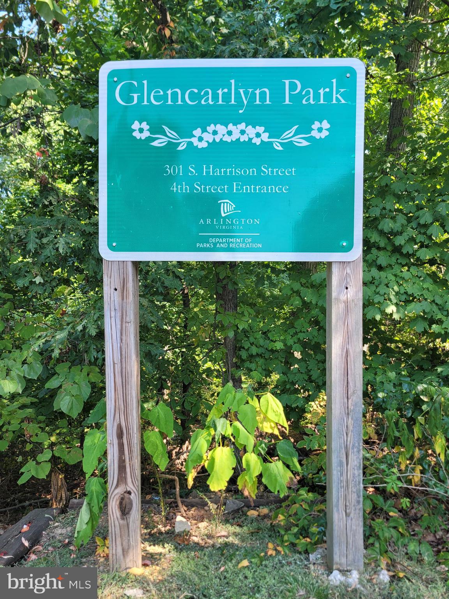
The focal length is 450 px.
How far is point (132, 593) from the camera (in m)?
1.928
